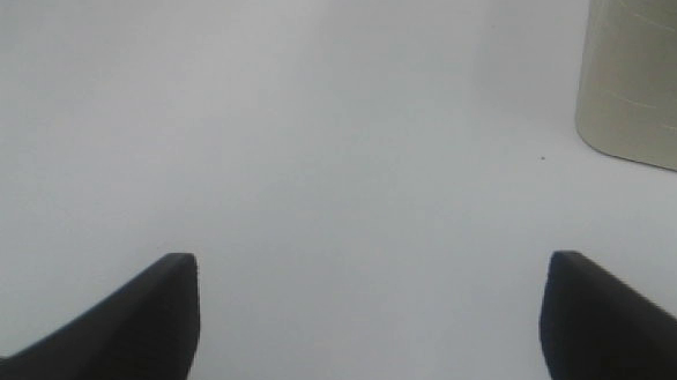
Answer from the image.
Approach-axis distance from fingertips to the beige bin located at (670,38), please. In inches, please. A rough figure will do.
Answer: 10 in
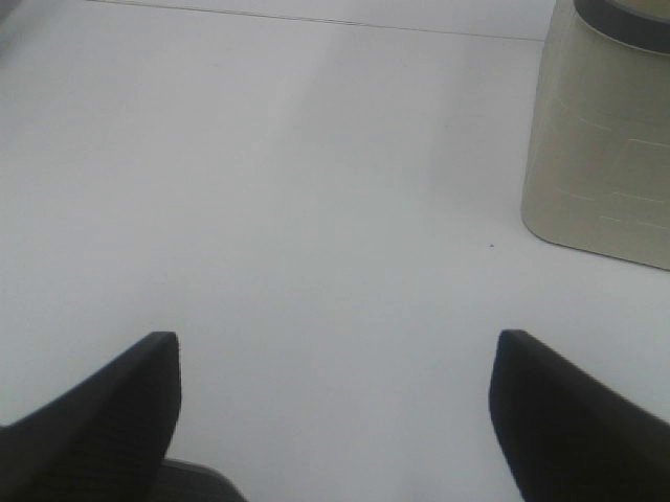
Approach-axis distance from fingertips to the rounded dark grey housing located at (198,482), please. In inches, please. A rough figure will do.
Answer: 6 in
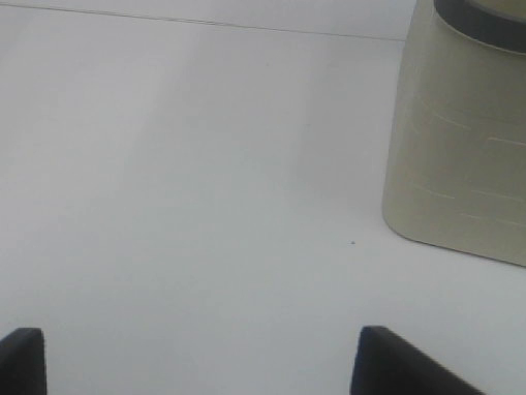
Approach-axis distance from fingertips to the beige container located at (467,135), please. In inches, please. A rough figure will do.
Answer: 10 in
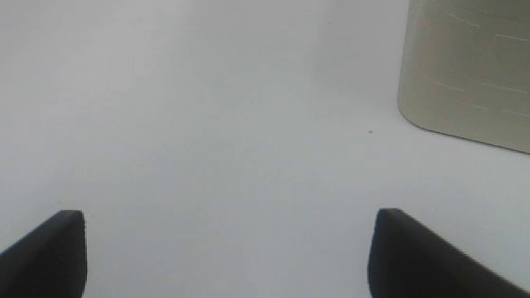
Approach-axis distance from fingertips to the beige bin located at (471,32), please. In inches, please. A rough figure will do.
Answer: 10 in
